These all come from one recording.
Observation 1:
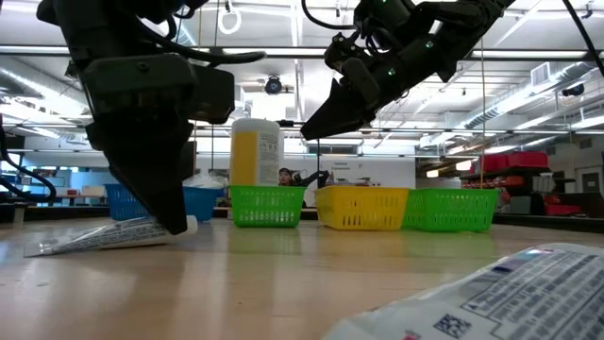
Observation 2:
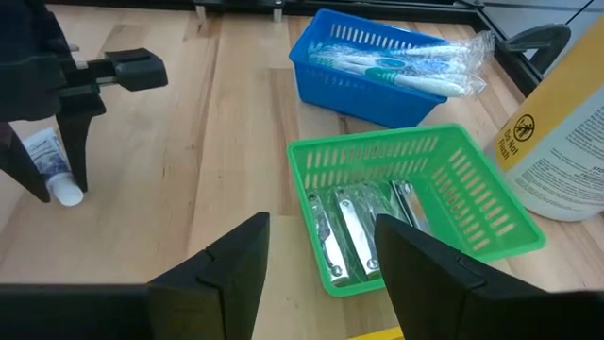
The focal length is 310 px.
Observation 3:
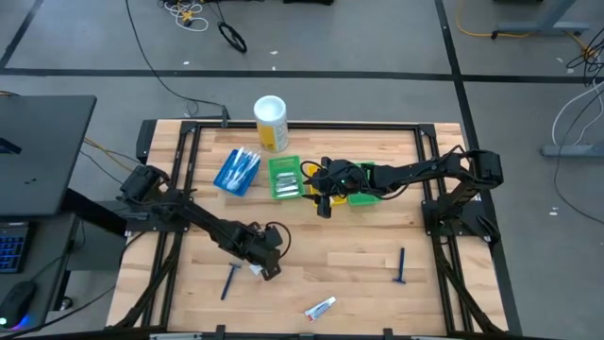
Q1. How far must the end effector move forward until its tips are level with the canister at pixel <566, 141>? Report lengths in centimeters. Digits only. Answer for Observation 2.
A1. 12.4

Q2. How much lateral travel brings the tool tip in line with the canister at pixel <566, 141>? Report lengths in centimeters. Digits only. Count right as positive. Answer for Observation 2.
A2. 18.9

